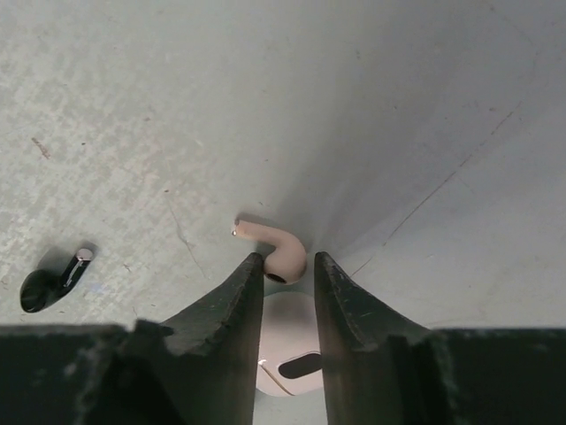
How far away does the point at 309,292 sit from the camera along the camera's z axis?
157 mm

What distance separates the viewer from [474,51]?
0.356 feet

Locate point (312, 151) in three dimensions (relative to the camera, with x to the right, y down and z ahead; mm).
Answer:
(10, -20, 125)

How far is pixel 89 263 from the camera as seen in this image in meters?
0.148

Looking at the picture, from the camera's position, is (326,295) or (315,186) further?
(315,186)

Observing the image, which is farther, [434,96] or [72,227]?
[72,227]

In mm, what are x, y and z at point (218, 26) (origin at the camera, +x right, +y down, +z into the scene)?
(-17, -50, 103)

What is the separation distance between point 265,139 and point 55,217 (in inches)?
3.18

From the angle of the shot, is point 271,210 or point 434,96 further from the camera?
point 271,210

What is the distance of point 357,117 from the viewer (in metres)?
0.119

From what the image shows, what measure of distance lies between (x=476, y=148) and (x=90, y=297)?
159 mm

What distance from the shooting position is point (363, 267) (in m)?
0.155

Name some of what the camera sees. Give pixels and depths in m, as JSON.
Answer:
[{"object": "cream earbud", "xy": [290, 256], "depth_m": 0.145}]

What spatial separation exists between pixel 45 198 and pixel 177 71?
0.218ft

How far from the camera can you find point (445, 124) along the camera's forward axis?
0.121m

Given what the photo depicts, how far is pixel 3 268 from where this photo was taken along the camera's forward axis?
14.8cm

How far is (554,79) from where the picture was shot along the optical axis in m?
0.114

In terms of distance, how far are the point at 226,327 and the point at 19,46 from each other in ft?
0.311
